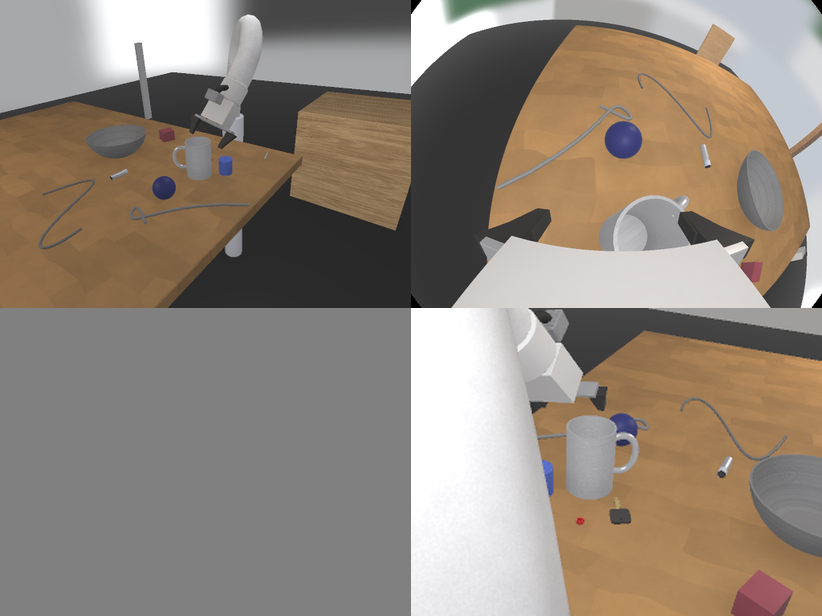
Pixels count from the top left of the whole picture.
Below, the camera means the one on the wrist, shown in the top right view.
How far do the arm's fingertips sit from the block?
Answer:
12.7 inches
Which one is the hand closer to, the battery or the mug?
Answer:
the mug
End effector frame, image vertical: up or down toward the ball?
Answer:
up
fingertips to the bowl, forward component along the approach axis only?
Answer:
6.5 inches
Side offset from my fingertips to the ball?
Answer:
right by 0.4 inches
what depth is the ball at
Answer:
8.0 inches
